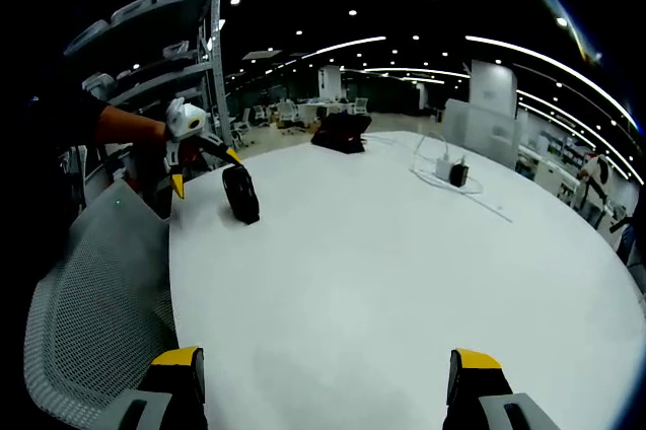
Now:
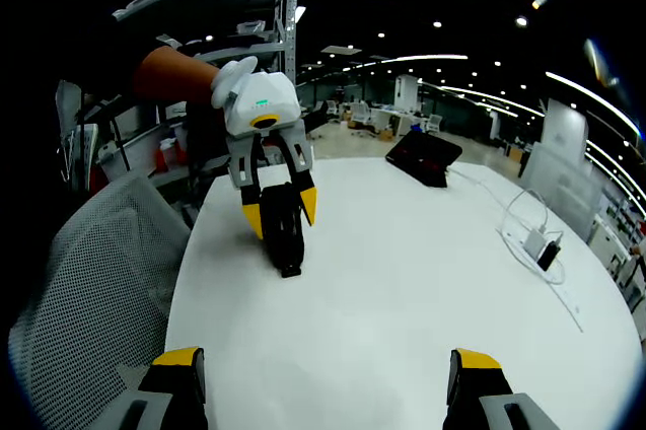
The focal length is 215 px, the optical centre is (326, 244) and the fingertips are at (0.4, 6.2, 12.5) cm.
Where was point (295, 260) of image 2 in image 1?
[255, 215]
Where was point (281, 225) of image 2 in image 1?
[240, 187]
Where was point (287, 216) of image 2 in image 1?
[243, 180]
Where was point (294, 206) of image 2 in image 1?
[245, 174]
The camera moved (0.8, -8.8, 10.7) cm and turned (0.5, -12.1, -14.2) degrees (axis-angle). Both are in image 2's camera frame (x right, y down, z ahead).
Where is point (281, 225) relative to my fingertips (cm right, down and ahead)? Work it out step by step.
In image 1: (240, 187)
Lens distortion: too large to triangulate
Depth by eye ≈ 23.7 cm
Right of the camera = (x - centre x) * depth / focal length = (281 - 326) * 23.7 / 215 = -5.0 cm
Down from the camera = (y - centre y) * depth / focal length = (225 - 244) * 23.7 / 215 = -2.1 cm
From the fingertips = (right, down, depth) - fingertips = (-5.0, -2.1, 23.7) - (0.4, 6.2, 12.5) = (-5.4, -8.3, 11.2) cm
Is that point where the fingertips would close? no
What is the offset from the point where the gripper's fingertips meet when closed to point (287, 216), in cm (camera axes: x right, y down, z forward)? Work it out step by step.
In image 1: (243, 180)
Lens distortion: too large to triangulate
Depth by eye ≈ 23.6 cm
Right of the camera ≈ -4.4 cm
Down from the camera ≈ -3.2 cm
From the fingertips = (right, down, depth) - fingertips = (-4.4, -3.2, 23.6) - (0.4, 6.2, 12.5) = (-4.8, -9.4, 11.1) cm
Is that point where the fingertips would close? no
